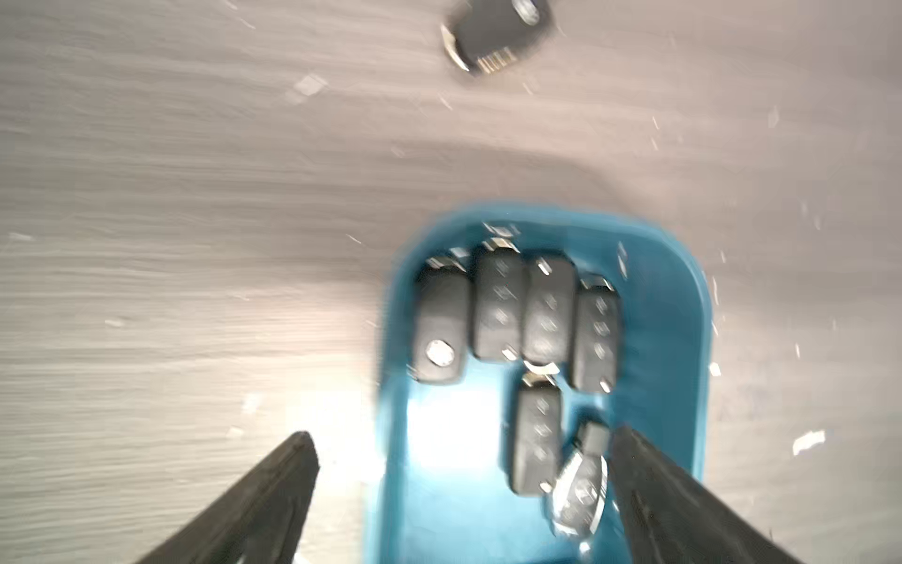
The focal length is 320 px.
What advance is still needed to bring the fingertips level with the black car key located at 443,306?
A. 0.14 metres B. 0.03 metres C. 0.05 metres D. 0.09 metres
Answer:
D
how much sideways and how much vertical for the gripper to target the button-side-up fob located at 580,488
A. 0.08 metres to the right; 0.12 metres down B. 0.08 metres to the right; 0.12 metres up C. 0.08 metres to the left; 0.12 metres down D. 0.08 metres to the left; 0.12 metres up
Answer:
A
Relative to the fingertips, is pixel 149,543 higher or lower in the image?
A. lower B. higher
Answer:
A
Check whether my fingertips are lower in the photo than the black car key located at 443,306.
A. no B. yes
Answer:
B
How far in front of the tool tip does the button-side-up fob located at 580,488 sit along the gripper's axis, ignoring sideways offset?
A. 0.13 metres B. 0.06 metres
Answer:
B
